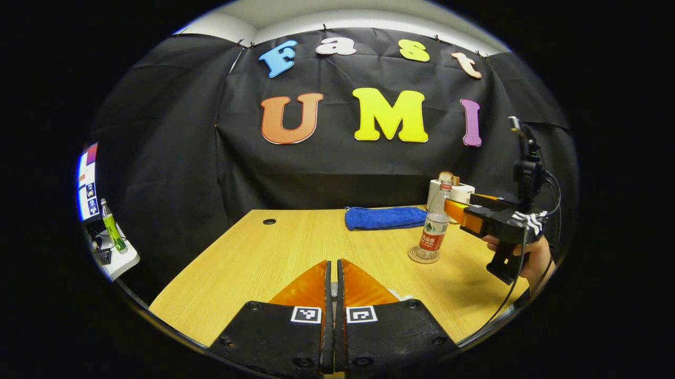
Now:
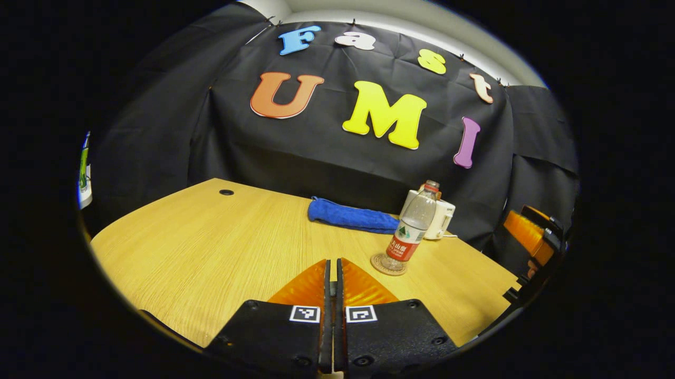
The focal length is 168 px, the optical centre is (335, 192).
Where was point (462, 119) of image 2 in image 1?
[460, 101]
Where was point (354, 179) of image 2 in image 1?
[379, 183]
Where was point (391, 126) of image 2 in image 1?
[398, 125]
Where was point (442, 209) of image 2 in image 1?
[463, 193]
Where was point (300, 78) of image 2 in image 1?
[300, 98]
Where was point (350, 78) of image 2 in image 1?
[346, 88]
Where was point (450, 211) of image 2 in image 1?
[470, 194]
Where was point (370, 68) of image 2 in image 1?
[361, 73]
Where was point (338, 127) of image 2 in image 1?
[351, 138]
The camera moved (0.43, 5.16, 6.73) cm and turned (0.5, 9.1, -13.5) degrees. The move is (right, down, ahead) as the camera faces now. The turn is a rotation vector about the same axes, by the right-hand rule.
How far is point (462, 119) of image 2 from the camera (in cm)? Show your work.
Match in image 1: (460, 101)
Lens distortion: too large to triangulate
Depth ≈ 61.9 cm
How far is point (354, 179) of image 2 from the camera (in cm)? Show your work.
Match in image 1: (379, 183)
Lens distortion: small
Without the rotation = (379, 183) rotated by (-0.5, -9.1, 13.5) degrees = (352, 192)
Shift in y = 192 - 179 = 13 px
Pixels from centre = 192 - 192 = 0 px
Depth = (focal length · move down - pixels from centre · move ahead) / shift = (168 · 5.16 - 0 · 6.73) / 13 = (866.88 - 0) / 13 = 866.88 / 13 = 66.7 cm
